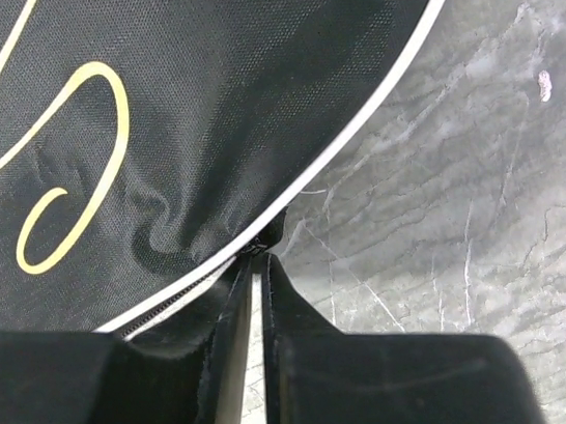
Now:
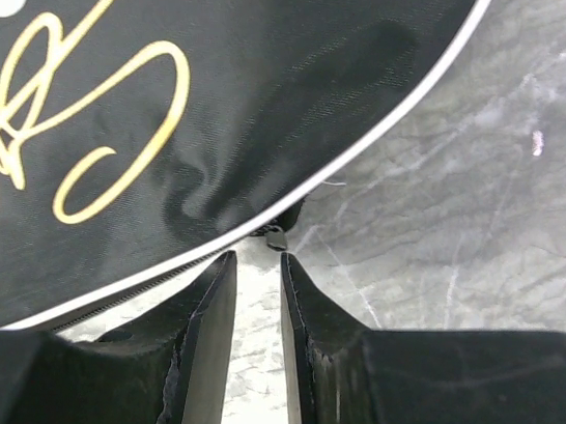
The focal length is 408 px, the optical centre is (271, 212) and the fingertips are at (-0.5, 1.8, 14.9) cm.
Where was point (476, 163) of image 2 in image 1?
[474, 121]
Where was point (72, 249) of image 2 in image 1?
[44, 300]
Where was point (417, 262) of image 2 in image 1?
[424, 243]
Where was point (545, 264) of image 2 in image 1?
out of view
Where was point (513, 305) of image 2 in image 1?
[542, 275]
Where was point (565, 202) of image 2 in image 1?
out of view
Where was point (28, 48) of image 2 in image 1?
out of view
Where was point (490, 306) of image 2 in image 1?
[516, 279]
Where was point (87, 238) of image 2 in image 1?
[57, 287]
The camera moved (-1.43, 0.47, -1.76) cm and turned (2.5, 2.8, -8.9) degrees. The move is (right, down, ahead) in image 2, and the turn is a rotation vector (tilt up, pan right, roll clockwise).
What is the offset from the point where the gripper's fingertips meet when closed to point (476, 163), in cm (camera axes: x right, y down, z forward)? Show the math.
Match in image 1: (474, 121)
Lens distortion: small
Corrected for the turn = (474, 121) rotated by (-2.5, -2.8, 8.9) degrees = (458, 171)
Parallax in x = 458 − 476 = -18 px
Pixels from centre = 458 − 271 = 187 px
Depth = (focal length × move right − pixels from centre × move ahead) / parallax = (408 × (-1.43) − 187 × (-1.76)) / (-18) = (-583.44 − (-329.12)) / (-18) = -254.32 / (-18) = 14.1 cm
Right of the camera = (x − centre x) × depth / focal length = (476 − 271) × 14.1 / 408 = 7.1 cm
Down from the camera = (y − centre y) × depth / focal length = (163 − 212) × 14.1 / 408 = -1.7 cm
Offset = (right, down, depth) − fingertips = (7.1, -1.7, 14.1) − (-0.5, 1.8, 14.9) = (7.6, -3.5, -0.8) cm
Would the fingertips close on that exact spot? no
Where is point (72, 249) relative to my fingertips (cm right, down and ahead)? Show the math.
Match in image 1: (44, 300)
Lens distortion: small
Corrected for the turn = (44, 300) rotated by (-2.5, -2.8, 8.9) degrees = (2, 282)
Parallax in x = 2 − 72 = -70 px
Pixels from centre = 2 − 271 = -269 px
Depth = (focal length × move right − pixels from centre × move ahead) / parallax = (408 × (-1.43) − (-269) × (-1.76)) / (-70) = (-583.44 − 473.44) / (-70) = -1056.88 / (-70) = 15.1 cm
Right of the camera = (x − centre x) × depth / focal length = (72 − 271) × 15.1 / 408 = -7.4 cm
Down from the camera = (y − centre y) × depth / focal length = (249 − 212) × 15.1 / 408 = 1.4 cm
Offset = (right, down, depth) − fingertips = (-7.4, 1.4, 15.1) − (-0.5, 1.8, 14.9) = (-6.9, -0.4, 0.2) cm
Would the fingertips close on that exact spot? no
